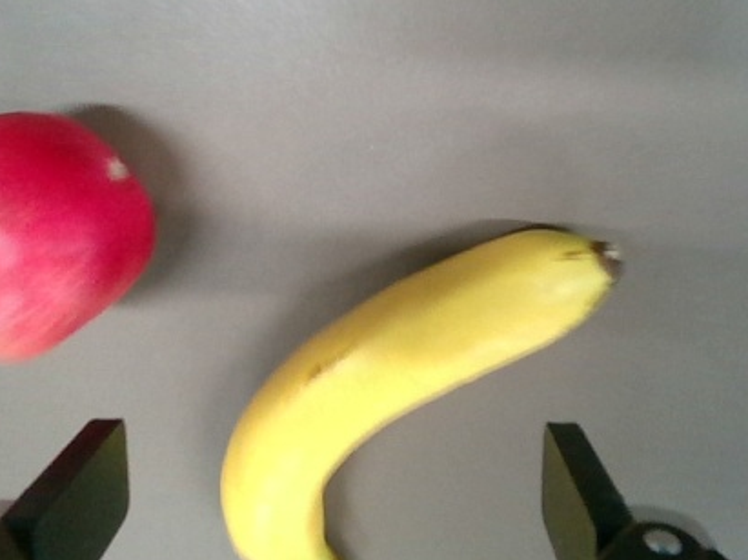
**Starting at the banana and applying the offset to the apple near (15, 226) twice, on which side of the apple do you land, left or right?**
left

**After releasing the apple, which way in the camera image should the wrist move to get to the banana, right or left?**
right

